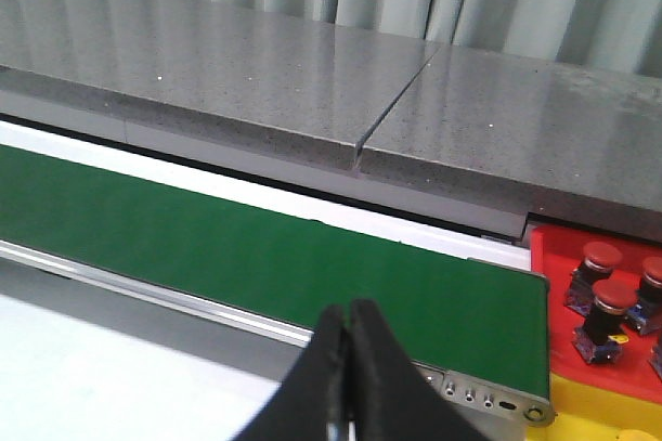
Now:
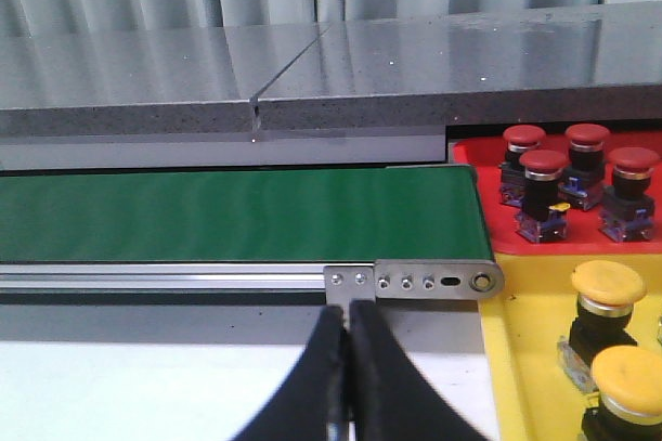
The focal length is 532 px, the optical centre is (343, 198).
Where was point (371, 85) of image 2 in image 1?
[468, 151]
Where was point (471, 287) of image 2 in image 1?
[524, 415]
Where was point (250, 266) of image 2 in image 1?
hidden
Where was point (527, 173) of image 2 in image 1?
[596, 300]
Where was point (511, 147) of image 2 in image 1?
[587, 262]
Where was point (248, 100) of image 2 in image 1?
[354, 144]
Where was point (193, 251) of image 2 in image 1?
[296, 314]
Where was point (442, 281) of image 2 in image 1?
[500, 403]
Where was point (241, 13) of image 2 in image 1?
[353, 11]
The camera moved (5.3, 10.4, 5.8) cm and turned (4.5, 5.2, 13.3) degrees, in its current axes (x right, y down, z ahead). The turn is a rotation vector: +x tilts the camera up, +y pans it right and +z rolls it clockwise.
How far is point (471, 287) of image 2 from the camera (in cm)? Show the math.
Same point in image 1: (524, 415)
Lens distortion: small
With the camera's turn undone = (524, 415) rotated by (-4.5, -5.2, -13.3) degrees = (526, 415)
Parallax in y = 415 − 287 = 128 px
Pixels from centre = 415 − 198 = 217 px
Depth = (focal length × move down − pixels from centre × move ahead) ÷ parallax = (532 × 10.4 − 217 × 5.8) ÷ 128 = (5532.8 − 1258.6) ÷ 128 = 4274.2 ÷ 128 = 33.4 cm
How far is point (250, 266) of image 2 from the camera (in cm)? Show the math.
Same point in image 1: hidden, so can't triangulate
Depth by eye ≈ 35.5 cm
